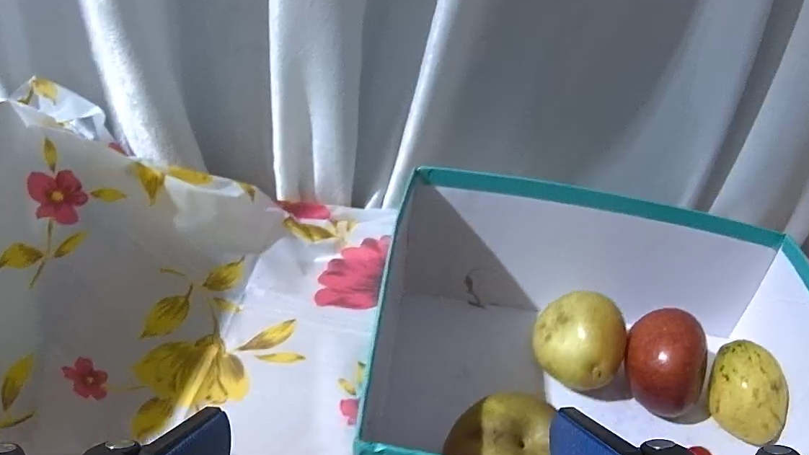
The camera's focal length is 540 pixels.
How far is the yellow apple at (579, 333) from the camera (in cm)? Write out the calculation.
Actual span ≈ 6.2 cm
Opposite edges: (569, 388), (588, 291)
Span in the image = √((588 - 569)² + (388 - 291)²) = 99 px
Distance = focal length · actual span / span in the image = 540 · 6.2 / 99 = 33.8 cm
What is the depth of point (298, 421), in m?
0.316
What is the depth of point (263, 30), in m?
0.400
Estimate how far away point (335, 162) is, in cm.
44.2
